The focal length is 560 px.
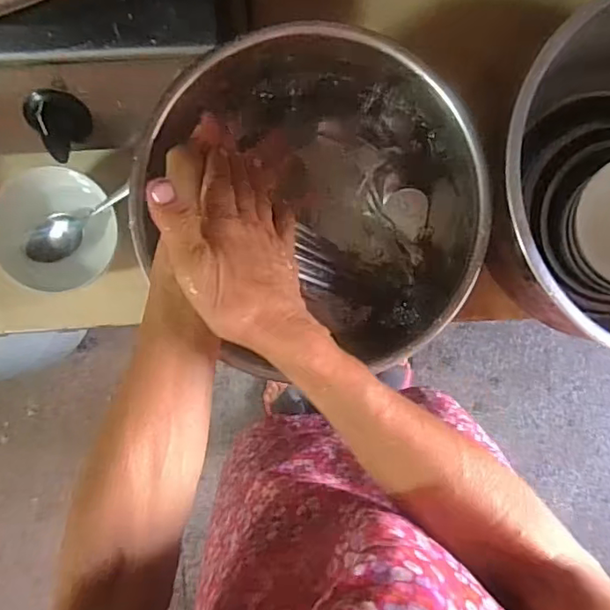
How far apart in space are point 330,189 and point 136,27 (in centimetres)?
19.6

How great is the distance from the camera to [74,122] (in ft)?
1.620

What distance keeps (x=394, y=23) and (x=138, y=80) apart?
0.257 metres

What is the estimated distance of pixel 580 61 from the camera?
18.96 inches

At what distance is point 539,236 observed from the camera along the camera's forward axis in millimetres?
486

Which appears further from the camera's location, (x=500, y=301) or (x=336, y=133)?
(x=500, y=301)

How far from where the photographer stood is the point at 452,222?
454 mm

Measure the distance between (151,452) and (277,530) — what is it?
0.353ft

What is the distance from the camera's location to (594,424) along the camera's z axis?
4.349 ft

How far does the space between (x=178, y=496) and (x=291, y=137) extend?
292mm

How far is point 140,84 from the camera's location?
19.61 inches

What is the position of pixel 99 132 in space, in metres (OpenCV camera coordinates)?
(-0.186, -0.156, 0.515)

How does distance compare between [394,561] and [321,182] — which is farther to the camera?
[321,182]

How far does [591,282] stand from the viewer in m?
0.474

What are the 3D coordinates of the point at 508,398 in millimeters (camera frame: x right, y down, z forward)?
(492, 226, 1330)

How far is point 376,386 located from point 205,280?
0.117 m

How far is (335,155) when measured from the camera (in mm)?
476

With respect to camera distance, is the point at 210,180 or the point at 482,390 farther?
the point at 482,390

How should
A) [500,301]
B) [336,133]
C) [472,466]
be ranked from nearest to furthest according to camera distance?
[472,466]
[336,133]
[500,301]

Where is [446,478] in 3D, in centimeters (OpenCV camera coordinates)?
(8.0, 9.8, 31.3)

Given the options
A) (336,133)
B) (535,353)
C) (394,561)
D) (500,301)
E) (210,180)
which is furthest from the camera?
(535,353)

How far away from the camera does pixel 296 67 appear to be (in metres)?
0.452

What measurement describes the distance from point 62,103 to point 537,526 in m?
0.475
